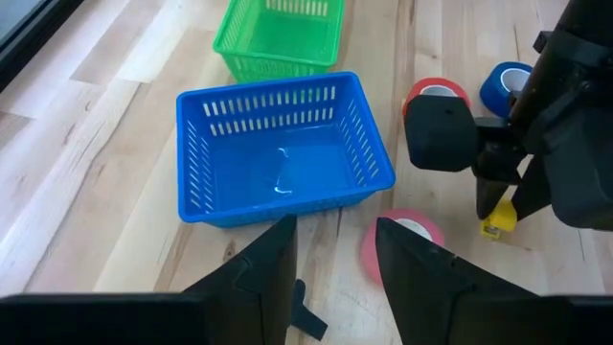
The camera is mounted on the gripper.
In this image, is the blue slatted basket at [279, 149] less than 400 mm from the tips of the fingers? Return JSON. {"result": true}
